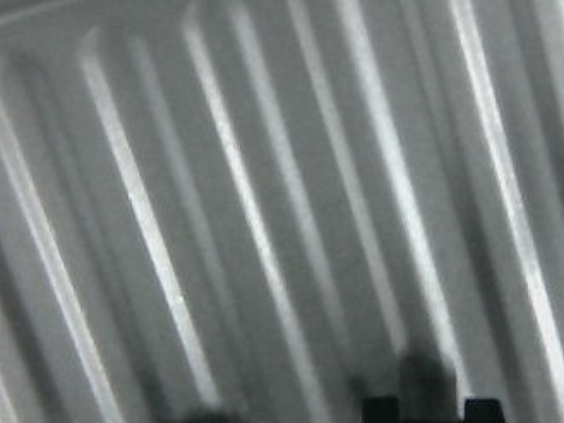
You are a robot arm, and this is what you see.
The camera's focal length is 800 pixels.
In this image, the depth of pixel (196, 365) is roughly 6.6 inches.
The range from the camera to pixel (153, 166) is 6.3 inches.
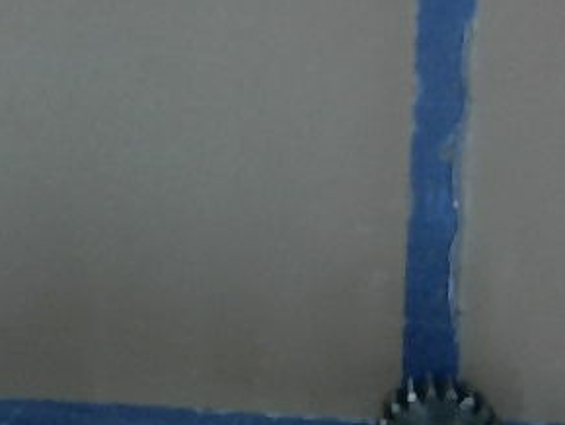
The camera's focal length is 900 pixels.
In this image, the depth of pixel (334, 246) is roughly 6.2 inches.
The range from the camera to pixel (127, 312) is 6.4 inches.
